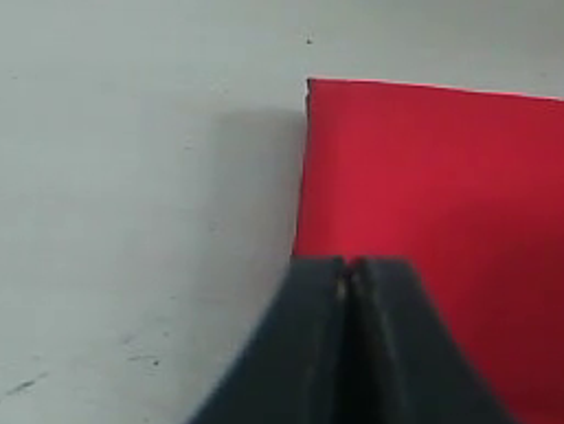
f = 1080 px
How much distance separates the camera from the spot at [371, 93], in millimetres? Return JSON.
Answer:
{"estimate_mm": 428}
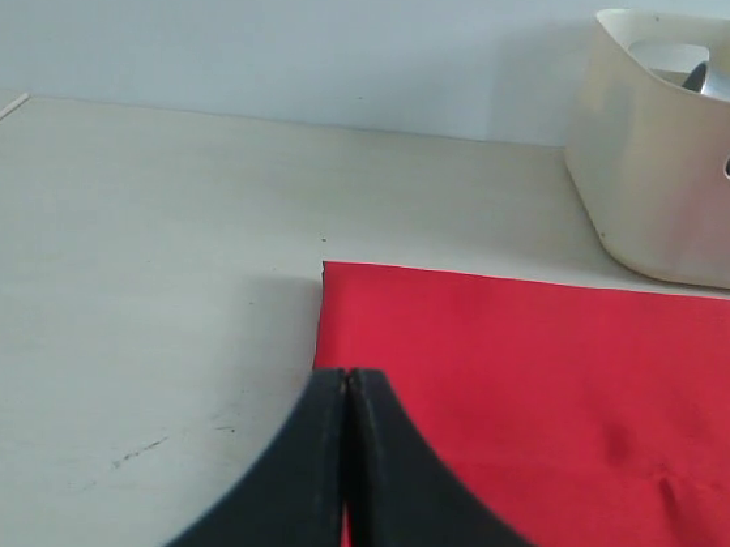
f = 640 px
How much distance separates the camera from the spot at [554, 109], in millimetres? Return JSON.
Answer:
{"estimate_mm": 651}
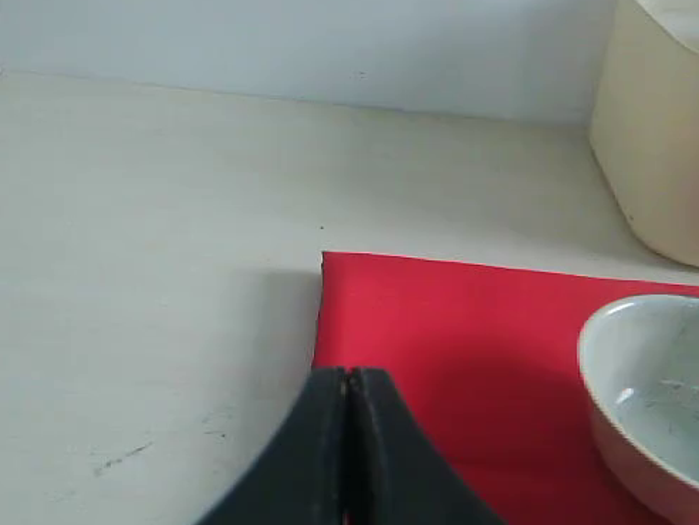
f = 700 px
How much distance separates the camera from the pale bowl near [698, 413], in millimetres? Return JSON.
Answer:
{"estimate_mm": 351}
